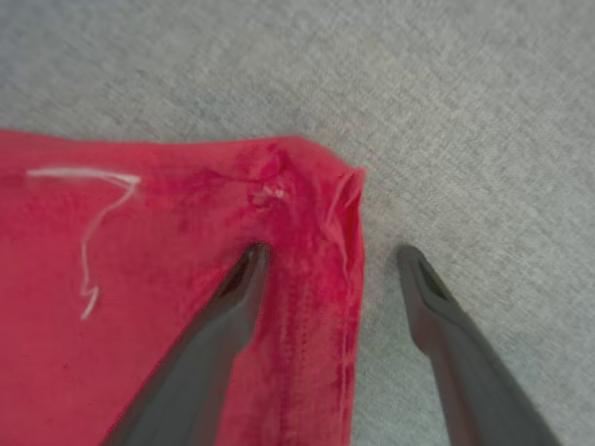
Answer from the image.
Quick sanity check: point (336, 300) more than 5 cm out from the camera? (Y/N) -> Y
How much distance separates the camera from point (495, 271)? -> 10.0 cm
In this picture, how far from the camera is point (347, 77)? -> 9.0 cm
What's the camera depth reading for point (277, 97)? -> 9.0 cm
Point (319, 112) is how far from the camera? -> 9.1 cm
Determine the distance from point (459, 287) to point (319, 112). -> 6.9 cm
